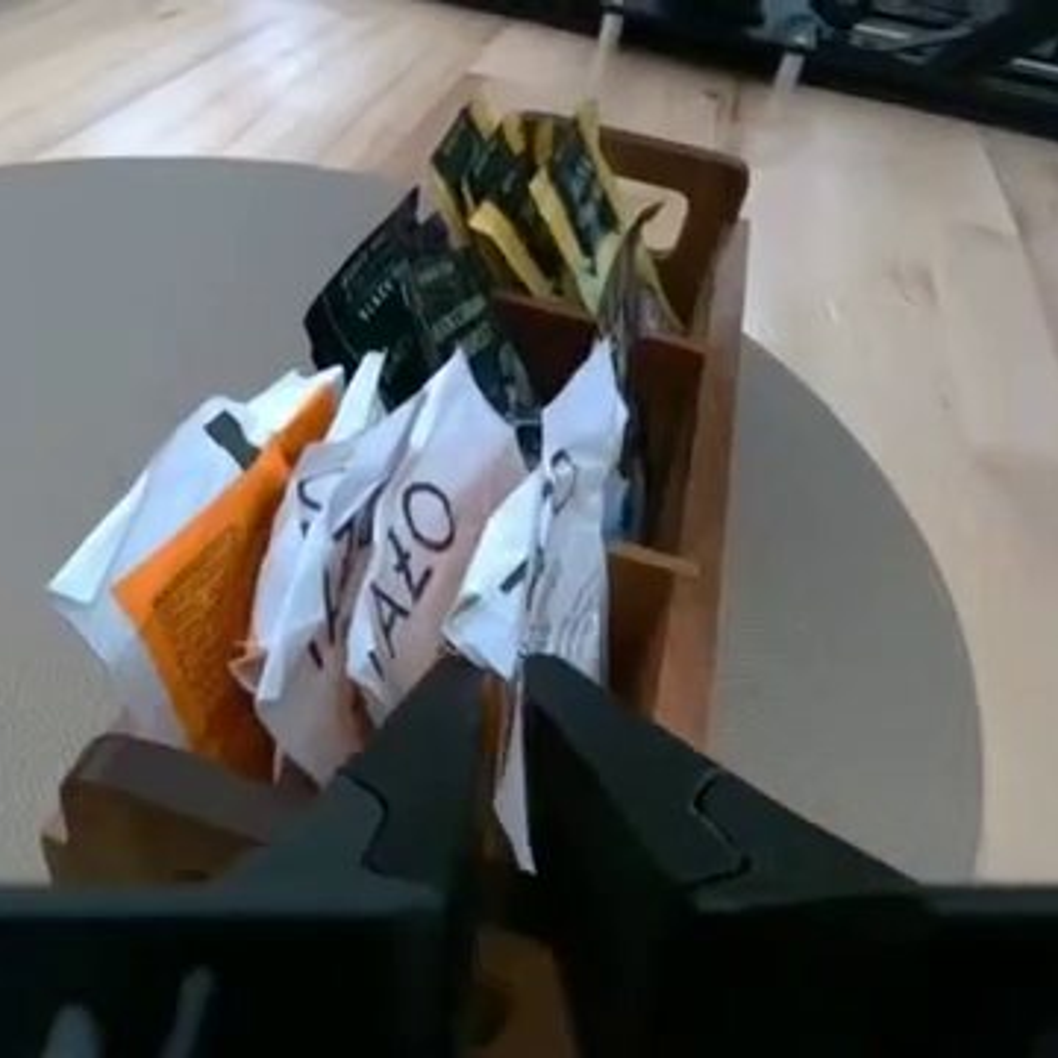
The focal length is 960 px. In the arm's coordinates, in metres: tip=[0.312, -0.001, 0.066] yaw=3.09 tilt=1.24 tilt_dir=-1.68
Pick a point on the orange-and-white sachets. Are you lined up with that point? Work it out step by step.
Orange-and-white sachets: pixel (351, 559)
Going straight down, the gripper lands at: (415, 989)
Offset right in the picture ≈ -0.020 m
Offset up in the picture ≈ 0.019 m
Picture right, in the arm's axes = (cos(yaw), sin(yaw)) = (cos(3.09), sin(3.09)) = (-0.999, 0.052)
Picture up, in the arm's axes = (-sin(yaw), cos(yaw)) = (-0.052, -0.999)
Move = offset right · picture right + offset up · picture up = -0.020 · (-0.999, 0.052) + 0.019 · (-0.052, -0.999) = (0.019, -0.020) m
New position = tip + move = (0.312, -0.001) + (0.019, -0.020) = (0.331, -0.021) m
Distance to move = √(0.019² + (-0.020)²) = 0.028 m
Lined up (within 0.02 m)? 0.028 ≥ 0.02, so no
